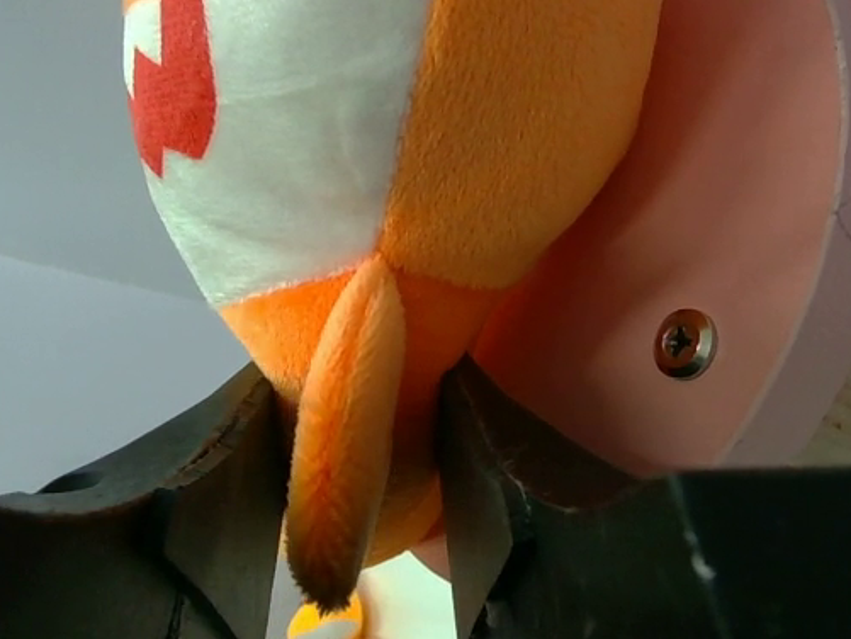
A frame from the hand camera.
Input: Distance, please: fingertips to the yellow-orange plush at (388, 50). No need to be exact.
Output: 8 cm
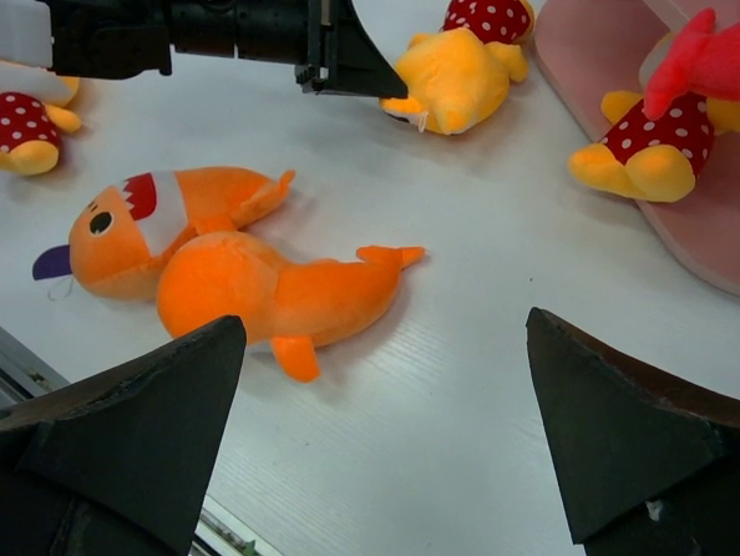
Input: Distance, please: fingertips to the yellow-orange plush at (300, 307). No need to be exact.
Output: 26 cm
